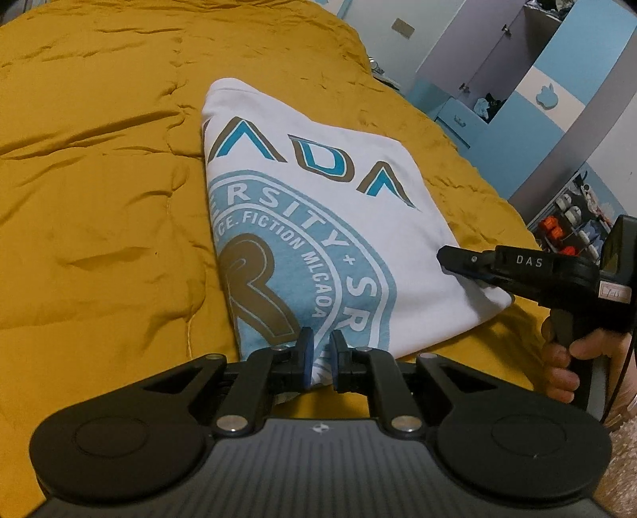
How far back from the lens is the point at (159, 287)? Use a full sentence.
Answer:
The distance from the camera to the point at (159, 287) is 157 mm.
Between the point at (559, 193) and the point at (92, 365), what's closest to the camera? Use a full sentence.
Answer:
Of the point at (92, 365) and the point at (559, 193), the one nearer the lens is the point at (92, 365).
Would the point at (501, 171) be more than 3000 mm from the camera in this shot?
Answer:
No.
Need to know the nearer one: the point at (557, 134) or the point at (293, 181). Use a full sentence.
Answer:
Of the point at (557, 134) and the point at (293, 181), the lower depth value goes to the point at (293, 181).
